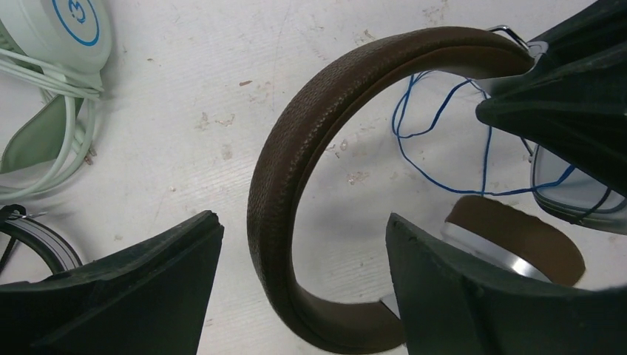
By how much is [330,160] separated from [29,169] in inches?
11.33

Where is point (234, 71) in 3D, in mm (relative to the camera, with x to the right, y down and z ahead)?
(-74, -106, 308)

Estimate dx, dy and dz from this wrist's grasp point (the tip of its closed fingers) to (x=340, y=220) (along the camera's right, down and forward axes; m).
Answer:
(0.032, 0.019, 0.153)

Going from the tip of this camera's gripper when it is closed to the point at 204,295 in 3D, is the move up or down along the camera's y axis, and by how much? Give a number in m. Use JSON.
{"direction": "down", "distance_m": 0.029}

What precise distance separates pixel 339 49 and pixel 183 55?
15.1 centimetres

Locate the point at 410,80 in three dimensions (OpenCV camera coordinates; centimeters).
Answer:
(9.4, -9.5, 30.2)

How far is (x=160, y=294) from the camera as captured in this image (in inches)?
3.60

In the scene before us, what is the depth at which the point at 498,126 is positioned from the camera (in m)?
0.146

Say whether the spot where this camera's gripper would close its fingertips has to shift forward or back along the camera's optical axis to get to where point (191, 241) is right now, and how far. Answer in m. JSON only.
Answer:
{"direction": "back", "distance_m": 0.036}

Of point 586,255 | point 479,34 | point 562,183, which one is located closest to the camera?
point 479,34

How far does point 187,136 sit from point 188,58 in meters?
0.076

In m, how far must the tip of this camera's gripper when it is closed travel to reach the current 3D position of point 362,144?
0.171

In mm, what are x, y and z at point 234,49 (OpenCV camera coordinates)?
(-75, -127, 309)

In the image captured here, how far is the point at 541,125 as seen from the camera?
0.417ft

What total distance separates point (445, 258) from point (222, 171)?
0.252m

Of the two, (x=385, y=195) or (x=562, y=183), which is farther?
(x=385, y=195)

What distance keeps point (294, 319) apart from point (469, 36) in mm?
118

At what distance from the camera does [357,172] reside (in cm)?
30.3

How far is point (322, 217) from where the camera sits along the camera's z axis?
0.995 ft

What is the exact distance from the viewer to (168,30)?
1.020 feet

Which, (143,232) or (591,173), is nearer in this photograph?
(591,173)

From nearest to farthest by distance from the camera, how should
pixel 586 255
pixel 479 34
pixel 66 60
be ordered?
pixel 479 34, pixel 66 60, pixel 586 255

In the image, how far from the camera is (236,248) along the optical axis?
1.001 ft

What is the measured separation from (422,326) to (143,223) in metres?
0.290

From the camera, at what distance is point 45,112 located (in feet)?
0.873

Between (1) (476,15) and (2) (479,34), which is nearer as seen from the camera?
(2) (479,34)

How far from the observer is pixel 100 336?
66 millimetres
